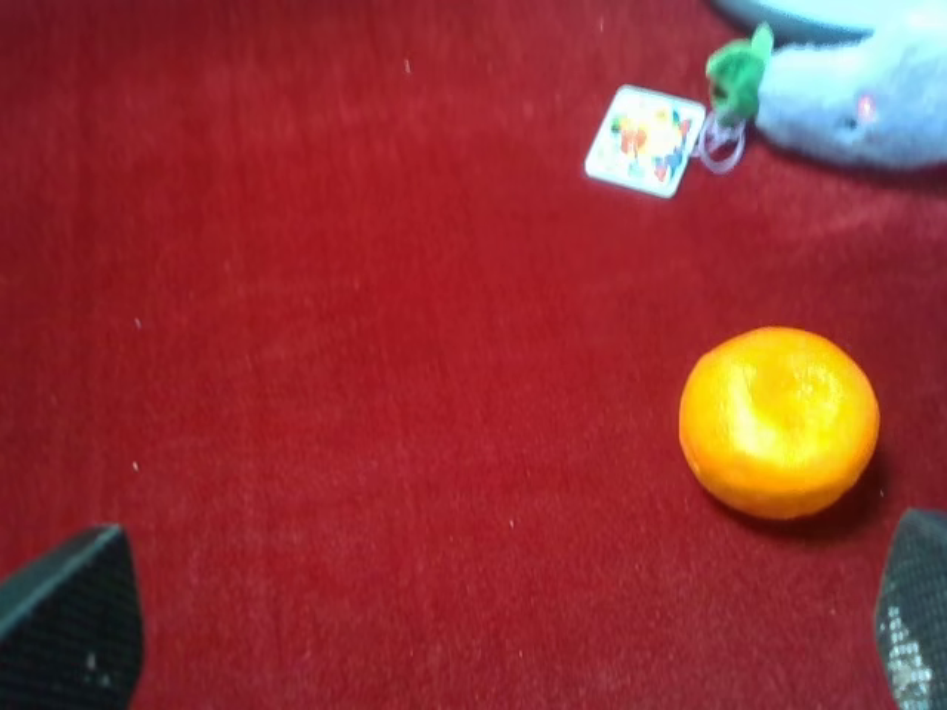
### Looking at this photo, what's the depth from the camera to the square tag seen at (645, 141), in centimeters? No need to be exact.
Approx. 47 cm.

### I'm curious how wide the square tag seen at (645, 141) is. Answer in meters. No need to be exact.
Approx. 0.05 m.

